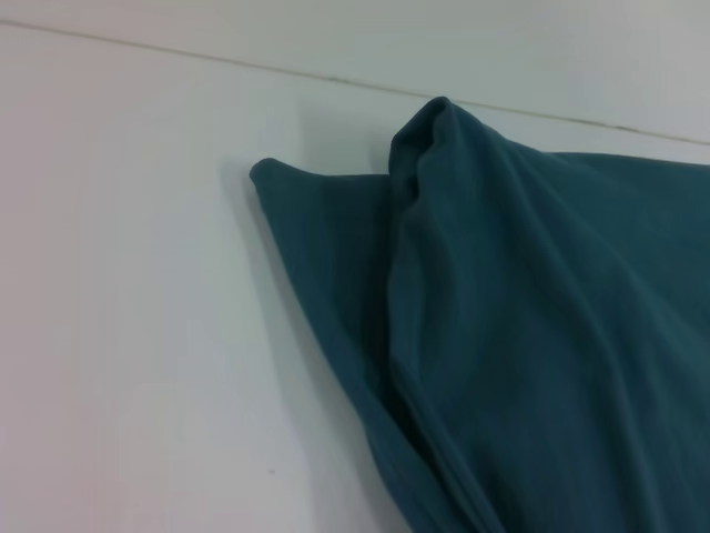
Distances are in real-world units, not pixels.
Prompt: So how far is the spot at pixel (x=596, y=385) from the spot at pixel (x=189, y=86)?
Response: 19.7 cm

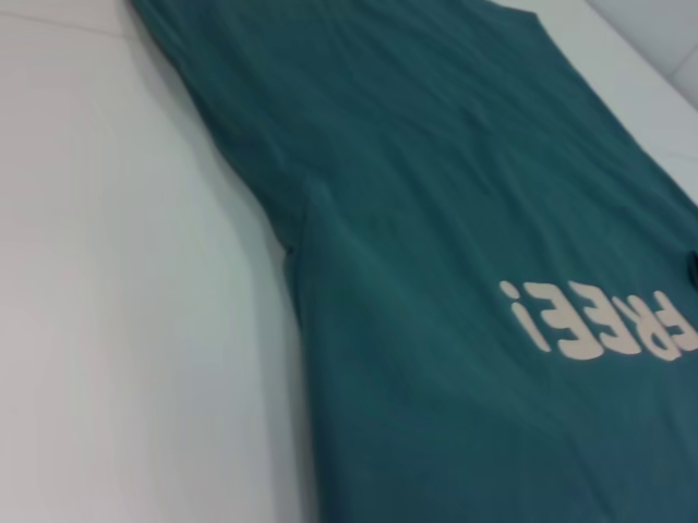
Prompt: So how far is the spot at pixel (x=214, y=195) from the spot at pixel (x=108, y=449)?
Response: 14.1 cm

